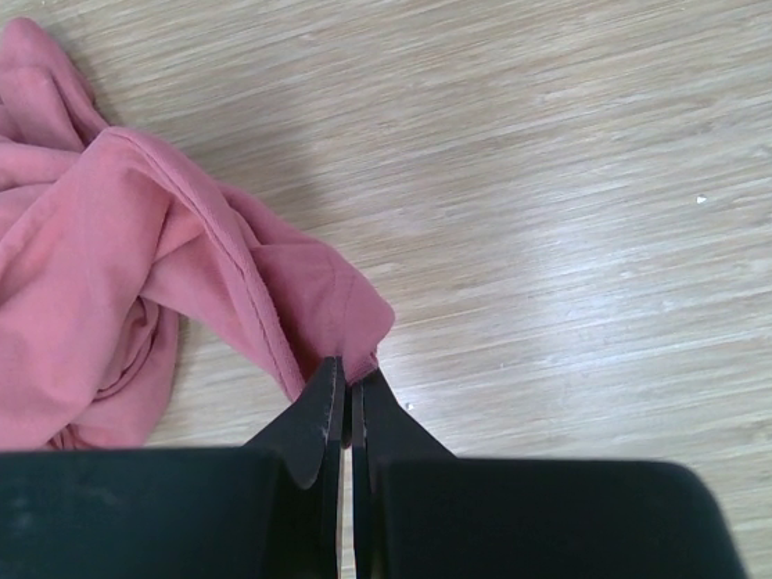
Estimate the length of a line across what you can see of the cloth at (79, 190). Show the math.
True size ≈ 23.3 cm
Edge pixels: (25, 20), (155, 423)
Apparent size = √((155 − 25)² + (423 − 20)²) = 423 px
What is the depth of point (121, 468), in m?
0.03
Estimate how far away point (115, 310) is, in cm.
24.6
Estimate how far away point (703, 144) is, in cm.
27.3
